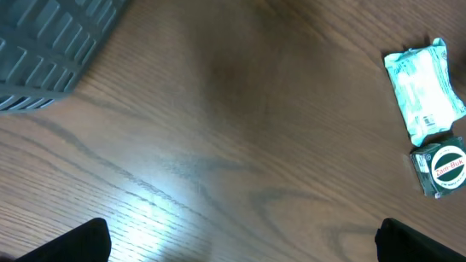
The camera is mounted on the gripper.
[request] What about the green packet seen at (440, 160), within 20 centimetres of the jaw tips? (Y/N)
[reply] N
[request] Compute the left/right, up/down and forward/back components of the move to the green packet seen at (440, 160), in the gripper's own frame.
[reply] right 25.6 centimetres, down 11.0 centimetres, forward 23.3 centimetres
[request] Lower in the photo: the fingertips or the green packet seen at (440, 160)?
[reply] the fingertips
